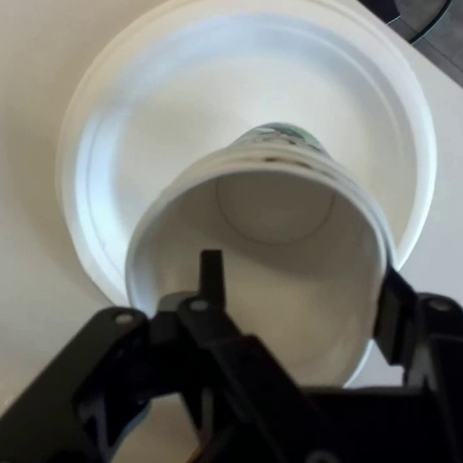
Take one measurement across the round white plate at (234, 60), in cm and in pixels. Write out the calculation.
True span: about 21.9 cm
Edge pixels: (57, 162), (428, 111)
Apparent span = sqrt((428 - 57)^2 + (162 - 111)^2) = 374 px
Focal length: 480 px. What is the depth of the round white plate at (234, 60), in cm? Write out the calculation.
Distance from the camera = focal length * true span / apparent span = 480 * 21.9 / 374 = 28.1 cm
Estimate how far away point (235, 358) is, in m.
0.095
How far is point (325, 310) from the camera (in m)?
0.194
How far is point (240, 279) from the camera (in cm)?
21.9
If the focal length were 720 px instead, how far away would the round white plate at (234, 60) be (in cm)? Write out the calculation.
Distance from the camera = focal length * true span / apparent span = 720 * 21.9 / 374 = 42.2 cm
